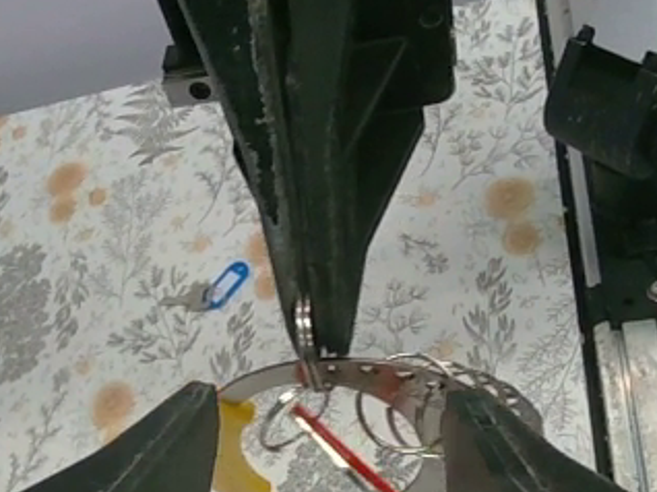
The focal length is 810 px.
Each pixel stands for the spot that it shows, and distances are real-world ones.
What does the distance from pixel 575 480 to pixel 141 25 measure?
85.9cm

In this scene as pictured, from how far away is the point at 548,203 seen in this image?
0.614 metres

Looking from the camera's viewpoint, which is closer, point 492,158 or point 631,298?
point 631,298

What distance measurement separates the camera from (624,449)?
491 millimetres

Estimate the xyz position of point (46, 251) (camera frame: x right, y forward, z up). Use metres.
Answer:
(-0.270, 0.776, -0.006)

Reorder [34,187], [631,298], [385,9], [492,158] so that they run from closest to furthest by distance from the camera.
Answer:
1. [385,9]
2. [631,298]
3. [492,158]
4. [34,187]

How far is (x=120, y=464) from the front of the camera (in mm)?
100

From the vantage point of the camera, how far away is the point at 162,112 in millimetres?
834

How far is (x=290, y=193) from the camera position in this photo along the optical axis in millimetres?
162

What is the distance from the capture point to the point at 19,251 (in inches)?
31.08

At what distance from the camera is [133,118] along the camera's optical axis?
0.843m

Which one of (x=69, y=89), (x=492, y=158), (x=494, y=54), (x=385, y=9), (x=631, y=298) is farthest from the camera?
(x=69, y=89)

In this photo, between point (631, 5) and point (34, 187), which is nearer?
point (631, 5)

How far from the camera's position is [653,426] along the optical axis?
0.493m

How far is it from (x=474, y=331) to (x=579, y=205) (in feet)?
0.413

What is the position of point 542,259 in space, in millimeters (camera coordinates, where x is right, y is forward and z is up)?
(157, 588, -10)

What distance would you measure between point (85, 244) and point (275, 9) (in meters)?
0.638

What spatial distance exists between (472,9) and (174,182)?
324 millimetres

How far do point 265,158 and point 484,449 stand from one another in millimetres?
78

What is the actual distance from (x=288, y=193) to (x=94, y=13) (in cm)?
78.3

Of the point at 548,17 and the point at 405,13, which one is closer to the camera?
the point at 405,13

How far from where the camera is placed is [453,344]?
1.879 feet

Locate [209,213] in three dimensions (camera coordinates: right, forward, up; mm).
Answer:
(-107, 730, 28)
